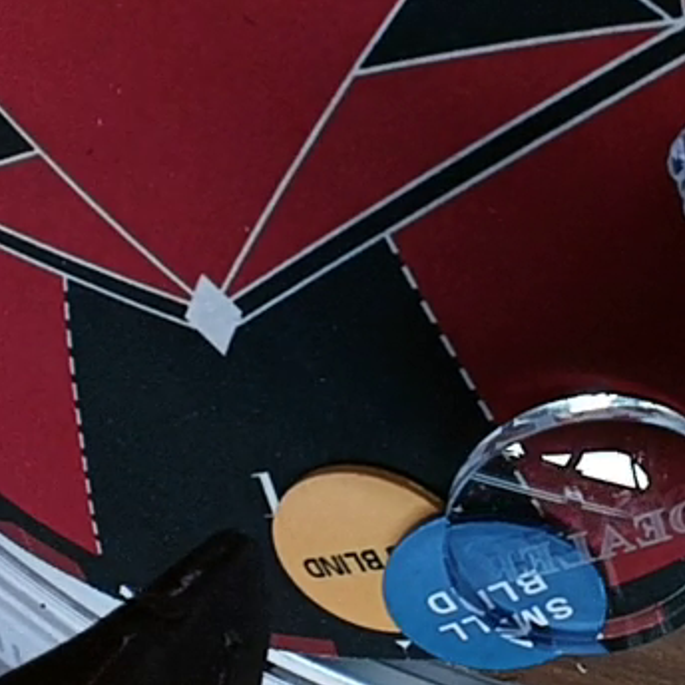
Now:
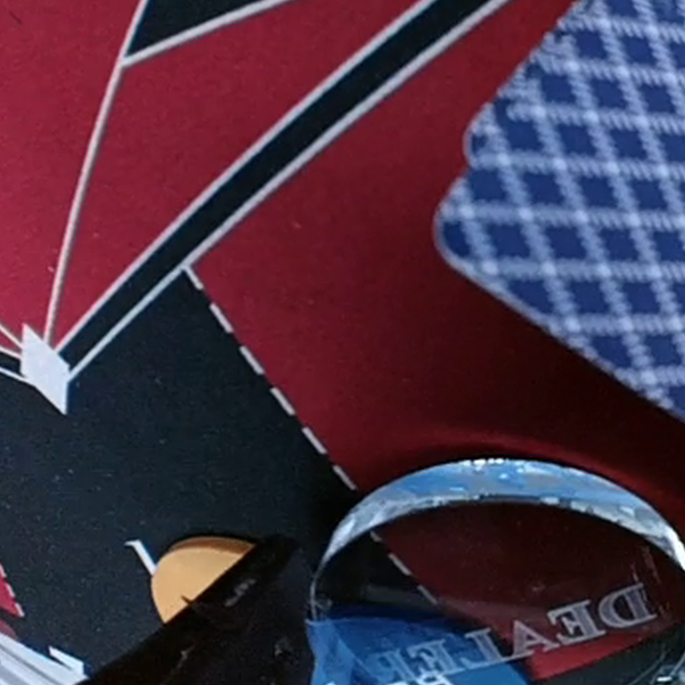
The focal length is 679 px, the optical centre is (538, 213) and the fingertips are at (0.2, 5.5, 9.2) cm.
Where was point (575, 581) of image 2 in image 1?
[655, 492]
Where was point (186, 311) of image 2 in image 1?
[376, 271]
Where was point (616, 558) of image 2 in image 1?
out of view
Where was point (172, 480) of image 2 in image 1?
[322, 414]
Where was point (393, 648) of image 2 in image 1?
[506, 551]
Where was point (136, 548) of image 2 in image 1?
[261, 480]
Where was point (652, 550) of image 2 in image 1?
out of view
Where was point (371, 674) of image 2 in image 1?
[481, 575]
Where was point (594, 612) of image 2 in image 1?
[666, 519]
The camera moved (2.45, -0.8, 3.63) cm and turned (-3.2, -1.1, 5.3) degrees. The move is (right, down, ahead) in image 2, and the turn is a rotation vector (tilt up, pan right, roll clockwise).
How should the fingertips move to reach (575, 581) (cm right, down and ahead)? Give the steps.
Match in image 1: (655, 492)
Lens distortion: too large to triangulate
Depth by eye ~ 8.5 cm
Right of the camera ~ 0.5 cm
Down from the camera ~ 5.1 cm
From the fingertips = (right, down, depth) - fingertips = (0.5, 5.1, 8.5) - (0.2, 5.5, 9.2) = (0.3, -0.4, -0.7) cm
Would closing now pinch that exact spot? yes
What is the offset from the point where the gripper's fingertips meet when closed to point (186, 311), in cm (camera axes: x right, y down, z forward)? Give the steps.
Match in image 1: (376, 271)
Lens distortion: too large to triangulate
Depth by eye ~ 9.0 cm
Right of the camera ~ -5.2 cm
Down from the camera ~ 1.4 cm
From the fingertips = (right, down, depth) - fingertips = (-5.2, 1.4, 9.0) - (0.2, 5.5, 9.2) = (-5.4, -4.1, -0.2) cm
Would closing now pinch that exact spot? no
